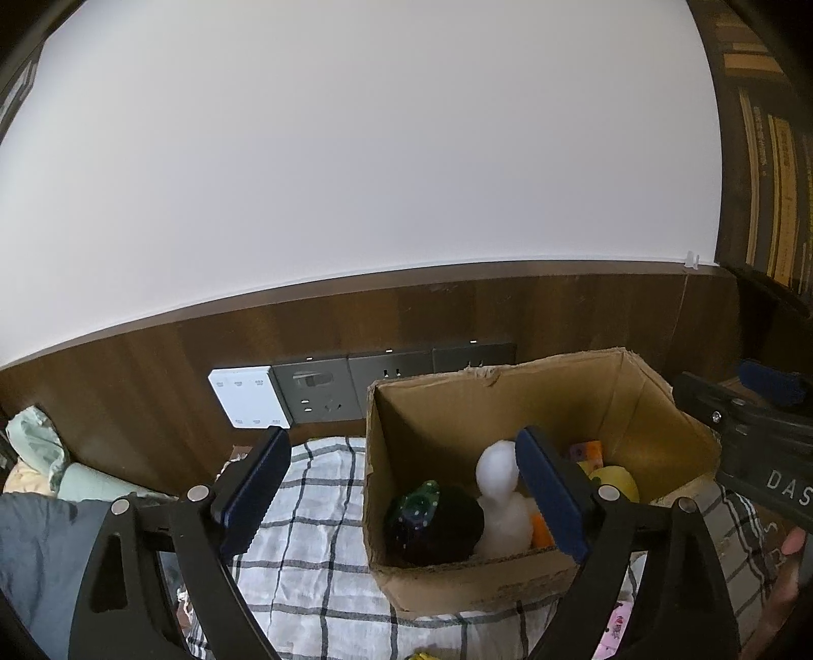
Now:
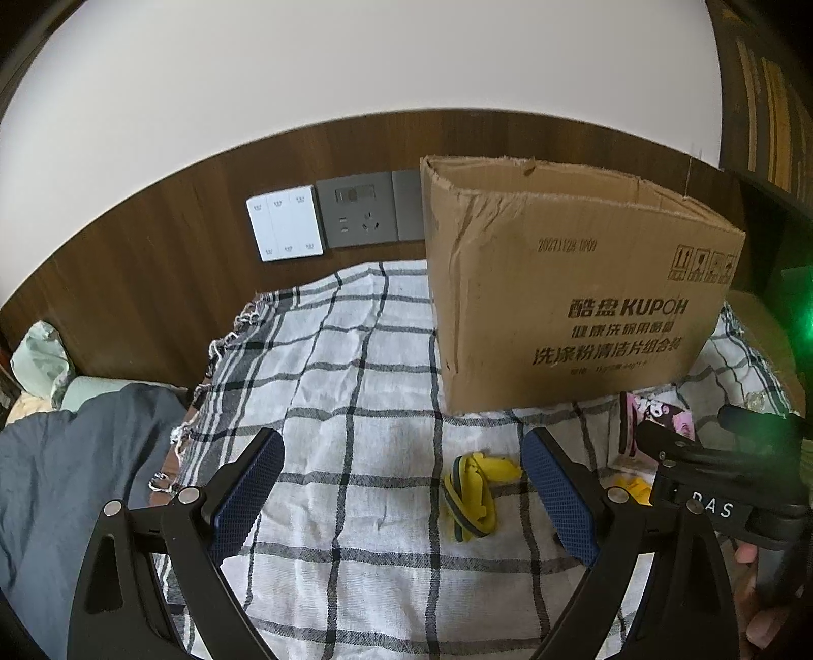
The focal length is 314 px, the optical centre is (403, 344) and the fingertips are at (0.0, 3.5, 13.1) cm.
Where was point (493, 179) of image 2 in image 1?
[450, 396]
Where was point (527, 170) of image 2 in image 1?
[490, 382]
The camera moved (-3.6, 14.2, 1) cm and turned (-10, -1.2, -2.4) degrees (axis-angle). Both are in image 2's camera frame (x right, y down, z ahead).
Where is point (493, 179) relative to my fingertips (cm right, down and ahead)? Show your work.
In image 1: (450, 396)
Lens distortion: too large to triangulate
Estimated depth: about 23.5 cm
Right of the camera: about 7.7 cm
Down from the camera: about -14.2 cm
Offset = (right, down, depth) - fingertips = (7.7, -14.2, 23.5) - (0.0, 3.5, 13.1) = (7.7, -17.7, 10.4) cm
Would closing now pinch that exact spot? no
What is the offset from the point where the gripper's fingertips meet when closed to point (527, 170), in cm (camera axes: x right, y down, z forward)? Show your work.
In image 1: (490, 382)
Lens distortion: too large to triangulate
Estimated depth: about 22.5 cm
Right of the camera: about 10.7 cm
Down from the camera: about -15.1 cm
Offset = (right, down, depth) - fingertips = (10.7, -15.1, 22.5) - (0.0, 3.5, 13.1) = (10.7, -18.6, 9.4) cm
Would closing now pinch that exact spot? no
